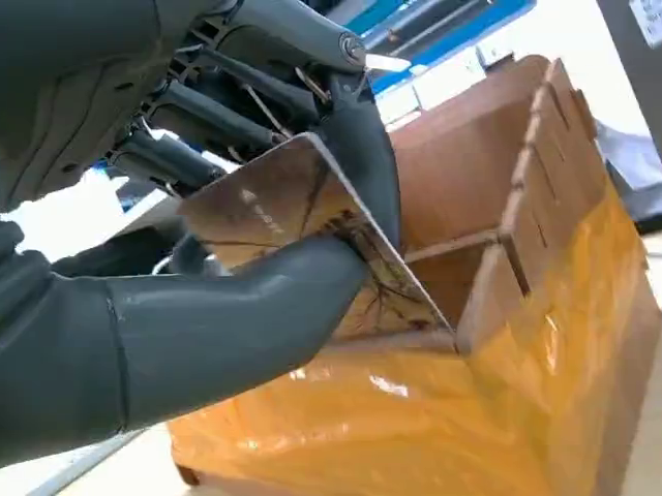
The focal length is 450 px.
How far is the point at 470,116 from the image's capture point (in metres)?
0.219

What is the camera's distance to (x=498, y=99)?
211mm

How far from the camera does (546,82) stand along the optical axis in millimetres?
177

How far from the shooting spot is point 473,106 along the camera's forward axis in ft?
0.715

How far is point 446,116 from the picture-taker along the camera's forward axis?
22.6 cm

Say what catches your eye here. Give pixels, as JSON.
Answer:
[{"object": "card", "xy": [305, 221]}]
